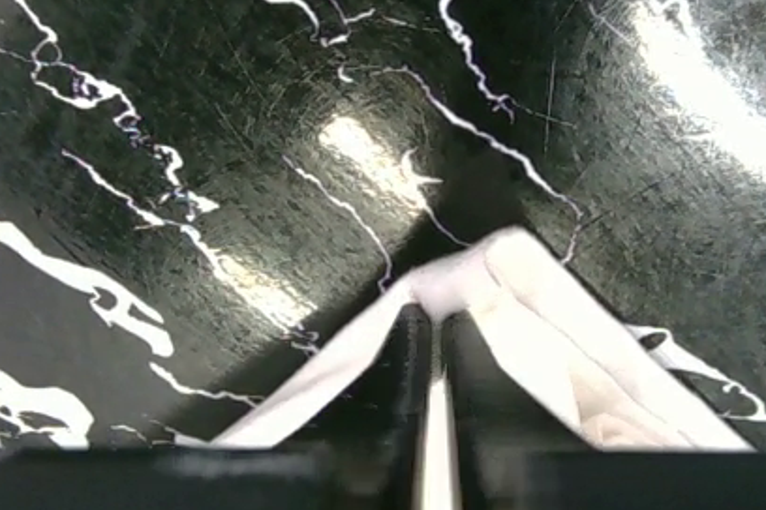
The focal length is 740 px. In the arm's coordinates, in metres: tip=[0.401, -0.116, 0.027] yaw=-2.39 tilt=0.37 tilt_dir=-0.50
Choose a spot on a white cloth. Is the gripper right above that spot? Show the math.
White cloth: pixel (586, 353)
Where the gripper would land: (444, 286)
Error right in the picture ~ 0.032 m
Error up in the picture ~ -0.017 m
Picture right, in the arm's axes = (cos(yaw), sin(yaw)) = (cos(-2.39), sin(-2.39)) = (-0.731, -0.683)
Picture up, in the arm's axes = (-sin(yaw), cos(yaw)) = (0.683, -0.731)
Move = error right * picture right + error up * picture up = 0.032 * (-0.731, -0.683) + (-0.017) * (0.683, -0.731) = (-0.035, -0.009) m
New position = tip + move = (0.401, -0.116) + (-0.035, -0.009) = (0.366, -0.125) m
Distance to move = sqrt((-0.035)**2 + (-0.009)**2) = 0.036 m
Lined up (within 0.02 m)? 0.036 >= 0.02, so no
